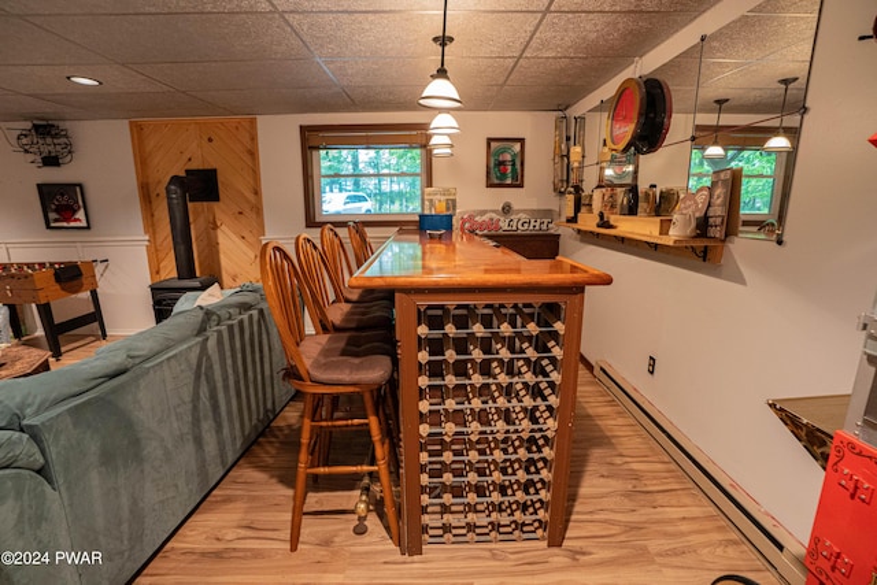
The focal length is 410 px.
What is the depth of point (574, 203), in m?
3.40
